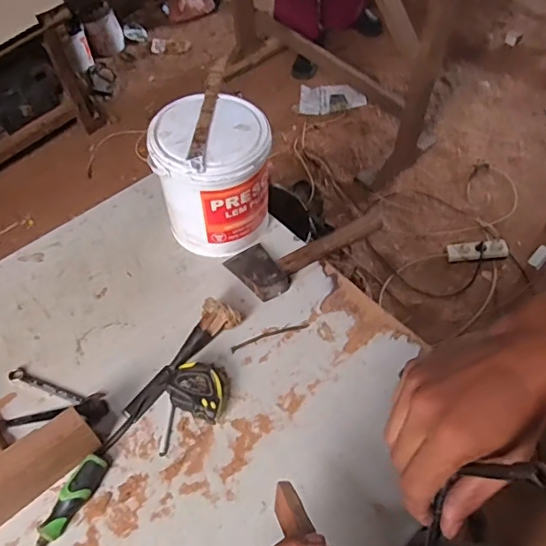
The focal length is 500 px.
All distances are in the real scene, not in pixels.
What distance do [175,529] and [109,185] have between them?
167.6cm

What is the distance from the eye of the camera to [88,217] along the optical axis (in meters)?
0.90

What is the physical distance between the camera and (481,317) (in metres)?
1.59

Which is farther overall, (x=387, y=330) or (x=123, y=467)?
(x=387, y=330)

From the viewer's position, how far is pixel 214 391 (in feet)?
2.24

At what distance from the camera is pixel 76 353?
75.1 centimetres

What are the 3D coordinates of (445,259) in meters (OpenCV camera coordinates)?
(0.585, -0.046, 1.697)

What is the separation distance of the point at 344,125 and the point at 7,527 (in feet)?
5.97

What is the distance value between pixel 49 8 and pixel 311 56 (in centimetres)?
101.9

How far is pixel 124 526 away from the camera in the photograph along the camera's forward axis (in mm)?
615

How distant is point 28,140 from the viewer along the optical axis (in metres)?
1.98

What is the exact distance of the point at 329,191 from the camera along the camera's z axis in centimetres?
190.9

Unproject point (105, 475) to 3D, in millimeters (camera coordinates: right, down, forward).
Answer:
(-217, 263, 649)

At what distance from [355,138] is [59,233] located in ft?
4.73

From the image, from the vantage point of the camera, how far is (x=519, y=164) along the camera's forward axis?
6.423ft

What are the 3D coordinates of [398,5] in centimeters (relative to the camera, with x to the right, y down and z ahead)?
(38.0, -80.7, 151.4)

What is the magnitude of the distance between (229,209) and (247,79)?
1.79 m

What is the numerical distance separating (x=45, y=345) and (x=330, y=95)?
1734 millimetres

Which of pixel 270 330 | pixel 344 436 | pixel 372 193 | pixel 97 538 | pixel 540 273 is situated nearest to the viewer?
pixel 97 538

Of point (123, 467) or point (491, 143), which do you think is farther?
point (491, 143)

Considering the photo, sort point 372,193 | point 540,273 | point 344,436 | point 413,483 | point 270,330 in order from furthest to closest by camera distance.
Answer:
point 372,193
point 540,273
point 270,330
point 344,436
point 413,483

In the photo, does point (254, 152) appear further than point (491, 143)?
No

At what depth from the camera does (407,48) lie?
1.59m
